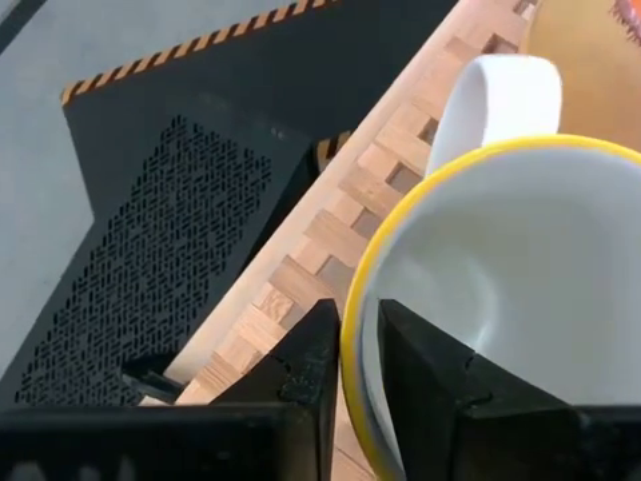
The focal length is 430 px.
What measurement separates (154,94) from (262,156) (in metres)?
0.63

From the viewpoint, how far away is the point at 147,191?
0.65 m

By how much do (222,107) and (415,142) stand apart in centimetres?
52.3

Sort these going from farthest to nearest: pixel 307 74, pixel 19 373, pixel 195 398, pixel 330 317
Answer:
pixel 307 74, pixel 19 373, pixel 195 398, pixel 330 317

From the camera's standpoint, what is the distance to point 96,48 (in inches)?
47.68

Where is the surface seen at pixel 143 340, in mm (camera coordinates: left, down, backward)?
(247, 139, -598)

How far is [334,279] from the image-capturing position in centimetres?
20.2

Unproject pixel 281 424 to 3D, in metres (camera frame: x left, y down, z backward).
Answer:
(0.003, 0.015, -0.035)

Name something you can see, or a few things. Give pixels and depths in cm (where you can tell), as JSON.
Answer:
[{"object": "cream mug", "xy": [557, 294]}, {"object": "black panel", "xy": [155, 241], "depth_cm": 63.0}]

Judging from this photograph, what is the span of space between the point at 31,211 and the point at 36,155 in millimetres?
156

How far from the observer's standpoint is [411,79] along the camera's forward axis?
224 millimetres

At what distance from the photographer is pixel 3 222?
111.0cm

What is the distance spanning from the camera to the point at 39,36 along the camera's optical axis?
1.23m

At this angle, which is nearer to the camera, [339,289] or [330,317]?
[330,317]

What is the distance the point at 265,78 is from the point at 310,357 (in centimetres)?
106.1

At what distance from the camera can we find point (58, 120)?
1.17 meters

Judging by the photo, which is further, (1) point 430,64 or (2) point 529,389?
(1) point 430,64

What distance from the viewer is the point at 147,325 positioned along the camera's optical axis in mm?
603
